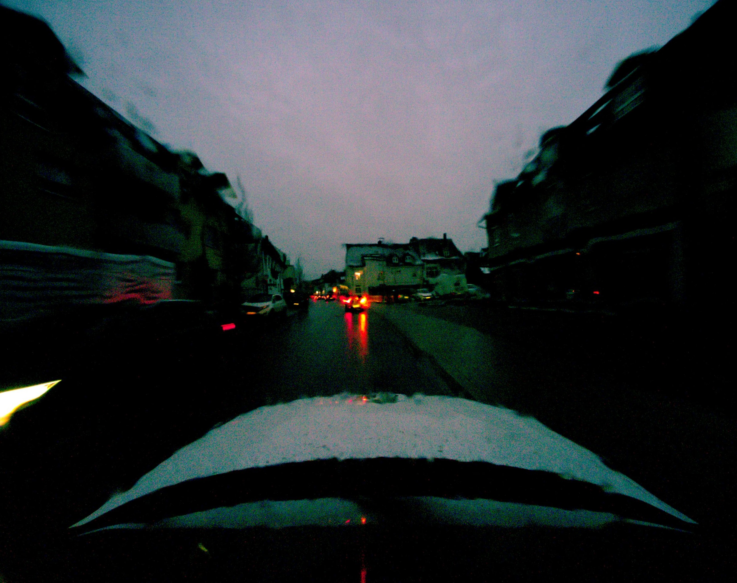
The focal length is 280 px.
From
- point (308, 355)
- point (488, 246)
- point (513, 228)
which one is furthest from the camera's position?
point (488, 246)

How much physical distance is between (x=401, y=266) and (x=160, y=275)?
168 ft

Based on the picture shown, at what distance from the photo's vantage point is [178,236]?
1580 centimetres

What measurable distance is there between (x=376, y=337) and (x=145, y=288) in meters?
6.50

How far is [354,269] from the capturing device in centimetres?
5571

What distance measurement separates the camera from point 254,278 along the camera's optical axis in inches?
1174

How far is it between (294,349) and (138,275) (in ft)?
13.5

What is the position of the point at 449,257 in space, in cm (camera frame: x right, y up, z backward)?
(1667, 699, -6067)

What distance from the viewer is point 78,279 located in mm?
5302

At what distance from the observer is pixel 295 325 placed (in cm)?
3190

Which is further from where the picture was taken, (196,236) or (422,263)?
(422,263)

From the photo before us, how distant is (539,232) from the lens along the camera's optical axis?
52.7ft

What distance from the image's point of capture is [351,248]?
59.4 metres

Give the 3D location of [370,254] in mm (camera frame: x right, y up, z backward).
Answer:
(-787, 7427, -58506)

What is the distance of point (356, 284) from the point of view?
55780 millimetres

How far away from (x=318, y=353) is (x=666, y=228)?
1195cm

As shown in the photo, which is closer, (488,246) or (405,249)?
(488,246)

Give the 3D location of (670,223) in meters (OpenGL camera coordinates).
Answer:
(9.74, 2.13, -9.05)

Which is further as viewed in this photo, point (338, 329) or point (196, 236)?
point (196, 236)

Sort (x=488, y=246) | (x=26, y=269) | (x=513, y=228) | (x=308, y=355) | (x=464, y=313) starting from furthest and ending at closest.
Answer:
1. (x=488, y=246)
2. (x=513, y=228)
3. (x=464, y=313)
4. (x=308, y=355)
5. (x=26, y=269)

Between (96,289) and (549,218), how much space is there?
18568mm

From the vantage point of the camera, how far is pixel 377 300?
3964cm

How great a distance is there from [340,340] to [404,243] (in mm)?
54624
